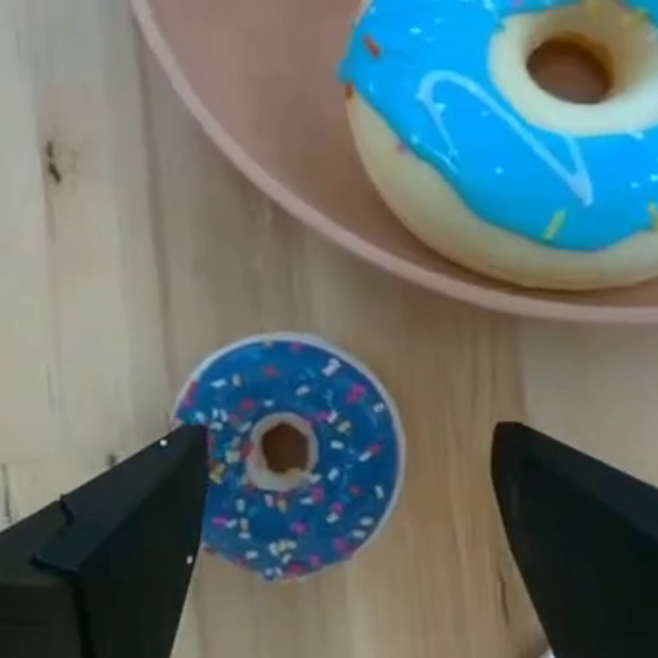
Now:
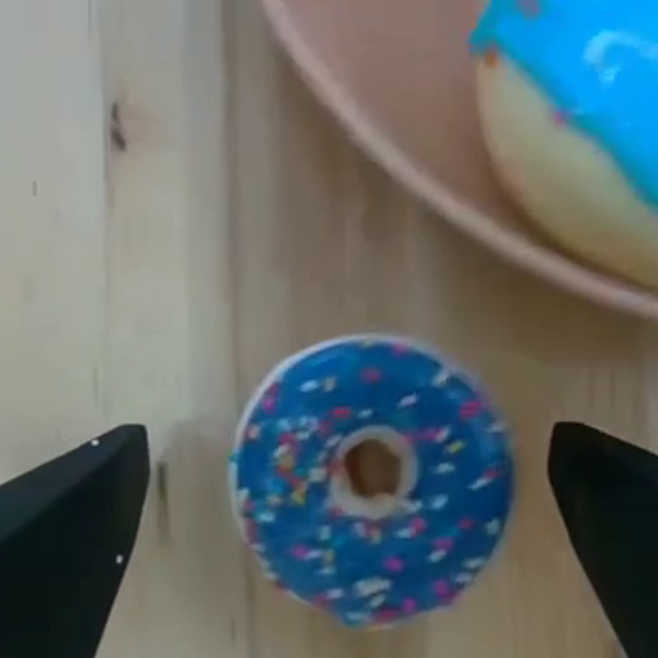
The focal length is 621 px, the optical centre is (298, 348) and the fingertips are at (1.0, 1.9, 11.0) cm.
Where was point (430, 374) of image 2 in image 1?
[321, 366]
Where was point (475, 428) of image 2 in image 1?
[360, 409]
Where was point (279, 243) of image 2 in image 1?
[200, 253]
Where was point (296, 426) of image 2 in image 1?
[210, 417]
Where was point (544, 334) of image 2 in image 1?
[429, 322]
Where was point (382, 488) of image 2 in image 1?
[295, 463]
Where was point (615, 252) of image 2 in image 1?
[463, 253]
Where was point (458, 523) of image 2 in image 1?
[349, 490]
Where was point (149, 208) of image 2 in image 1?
[86, 233]
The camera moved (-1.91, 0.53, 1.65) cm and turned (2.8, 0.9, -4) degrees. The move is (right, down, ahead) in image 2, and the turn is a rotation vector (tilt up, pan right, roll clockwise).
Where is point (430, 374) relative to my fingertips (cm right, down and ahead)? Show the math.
Same point in image 1: (321, 366)
Lens distortion: small
Corrected for the turn = (321, 366) rotated by (-2.8, -0.9, 4) degrees = (309, 398)
Parallax in x = 309 - 430 = -121 px
Pixels from centre = 309 - 298 = 11 px
Depth = (focal length * move right - pixels from centre * move ahead) / parallax = (621 * (-1.91) - 11 * 1.65) / (-121) = (-1186.11 - 18.15) / (-121) = -1204.26 / (-121) = 10.0 cm
Right of the camera = (x - centre x) * depth / focal length = (430 - 298) * 10.0 / 621 = 2.1 cm
Down from the camera = (y - centre y) * depth / focal length = (374 - 348) * 10.0 / 621 = 0.4 cm
Offset = (right, down, depth) - fingertips = (2.1, 0.4, 10.0) - (1.0, 1.9, 11.0) = (1.1, -1.5, -1.0) cm
Between the fingers? maybe
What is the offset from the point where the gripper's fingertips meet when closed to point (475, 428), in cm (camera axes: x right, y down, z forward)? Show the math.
Same point in image 1: (360, 409)
Lens distortion: small
Corrected for the turn = (360, 409) rotated by (-2.8, -0.9, 4) degrees = (345, 444)
Parallax in x = 345 - 475 = -130 px
Pixels from centre = 345 - 298 = 47 px
Depth = (focal length * move right - pixels from centre * move ahead) / parallax = (621 * (-1.91) - 47 * 1.65) / (-130) = (-1186.11 - 77.55) / (-130) = -1263.66 / (-130) = 9.7 cm
Right of the camera = (x - centre x) * depth / focal length = (475 - 298) * 9.7 / 621 = 2.8 cm
Down from the camera = (y - centre y) * depth / focal length = (428 - 348) * 9.7 / 621 = 1.2 cm
Offset = (right, down, depth) - fingertips = (2.8, 1.2, 9.7) - (1.0, 1.9, 11.0) = (1.8, -0.7, -1.3) cm
Between the fingers? maybe
